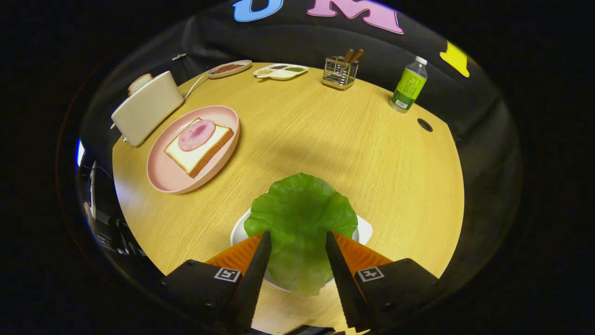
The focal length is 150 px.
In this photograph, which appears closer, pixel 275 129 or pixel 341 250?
pixel 341 250

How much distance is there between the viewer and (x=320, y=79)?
14.96 inches

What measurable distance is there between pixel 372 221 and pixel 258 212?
0.147 m

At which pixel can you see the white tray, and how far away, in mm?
[364, 230], 170 mm

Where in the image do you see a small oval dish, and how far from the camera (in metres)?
(229, 68), 0.420 metres

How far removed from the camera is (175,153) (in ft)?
0.651

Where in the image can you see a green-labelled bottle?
[408,86]

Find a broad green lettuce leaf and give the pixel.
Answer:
(300,218)

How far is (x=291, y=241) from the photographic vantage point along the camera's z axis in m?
0.142

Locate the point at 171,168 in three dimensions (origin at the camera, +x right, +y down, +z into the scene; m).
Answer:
(-0.239, -0.010, 0.203)

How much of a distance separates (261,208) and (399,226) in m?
0.191

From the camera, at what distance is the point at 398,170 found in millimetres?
223

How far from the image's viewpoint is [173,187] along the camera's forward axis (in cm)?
18.4

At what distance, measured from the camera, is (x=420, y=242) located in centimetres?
15.8

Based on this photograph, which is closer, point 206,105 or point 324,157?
point 324,157

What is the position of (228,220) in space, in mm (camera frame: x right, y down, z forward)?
(-98, 72, 177)

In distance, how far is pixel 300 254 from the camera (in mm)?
134

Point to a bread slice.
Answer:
(139, 83)

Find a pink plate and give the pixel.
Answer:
(162, 178)

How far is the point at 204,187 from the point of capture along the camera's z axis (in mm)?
199

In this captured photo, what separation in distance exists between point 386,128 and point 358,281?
31.8 cm

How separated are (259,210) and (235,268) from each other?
0.284 ft

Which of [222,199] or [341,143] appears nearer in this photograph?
[222,199]
